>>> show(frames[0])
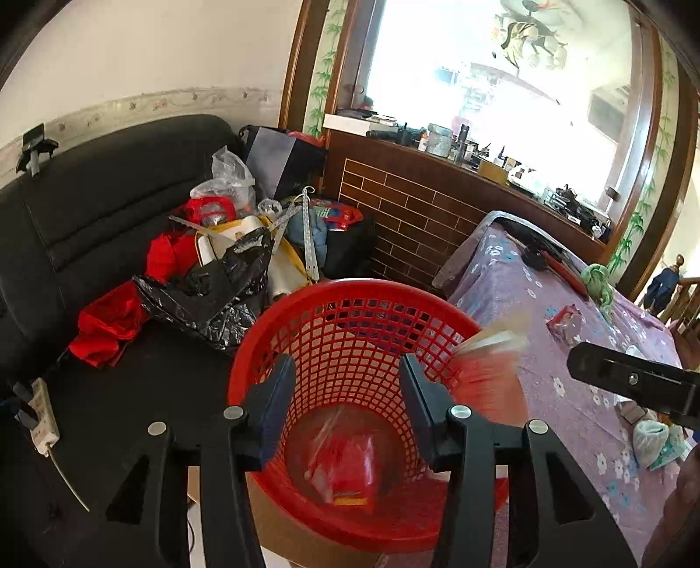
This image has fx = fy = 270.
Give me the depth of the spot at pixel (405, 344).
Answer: 26.1 cm.
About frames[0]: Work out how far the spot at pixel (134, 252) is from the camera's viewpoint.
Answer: 61.1 cm.
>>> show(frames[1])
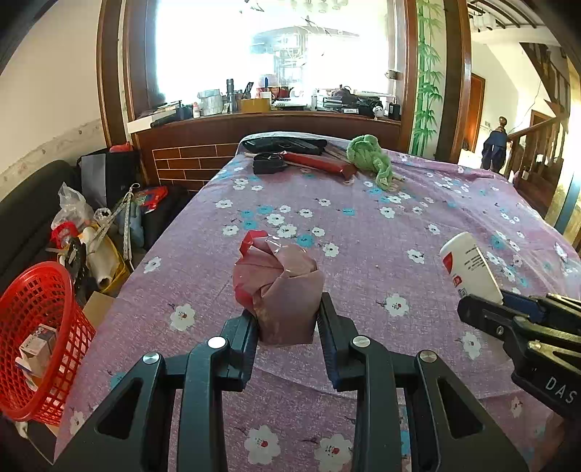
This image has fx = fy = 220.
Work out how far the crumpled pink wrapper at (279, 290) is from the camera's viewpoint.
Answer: 9.1 cm.
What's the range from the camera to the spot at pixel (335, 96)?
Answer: 70.2 cm.
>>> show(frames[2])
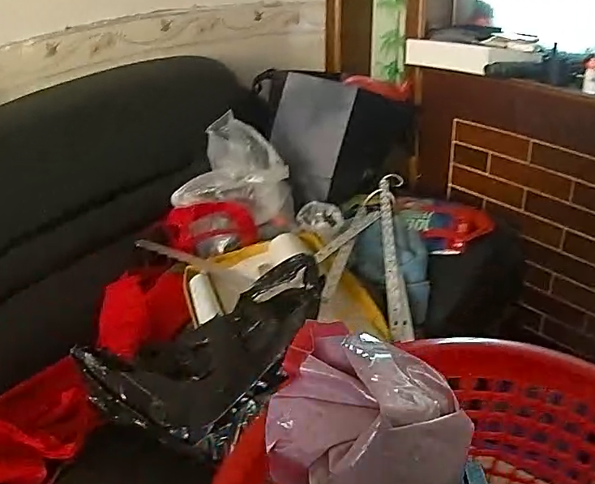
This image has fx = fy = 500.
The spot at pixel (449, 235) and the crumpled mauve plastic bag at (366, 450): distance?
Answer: 85.6 cm.
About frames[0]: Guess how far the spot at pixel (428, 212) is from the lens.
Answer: 91.0 cm.
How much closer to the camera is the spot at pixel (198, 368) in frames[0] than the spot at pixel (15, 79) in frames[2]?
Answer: 40.9 cm.
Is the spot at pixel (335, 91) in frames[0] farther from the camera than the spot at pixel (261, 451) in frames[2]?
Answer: Yes.
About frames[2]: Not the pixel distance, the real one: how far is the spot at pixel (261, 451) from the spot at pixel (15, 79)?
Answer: 107.2 cm.
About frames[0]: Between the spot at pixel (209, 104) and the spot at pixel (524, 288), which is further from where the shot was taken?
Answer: The spot at pixel (209, 104).
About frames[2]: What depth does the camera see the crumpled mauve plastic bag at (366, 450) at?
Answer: 8.3 cm.
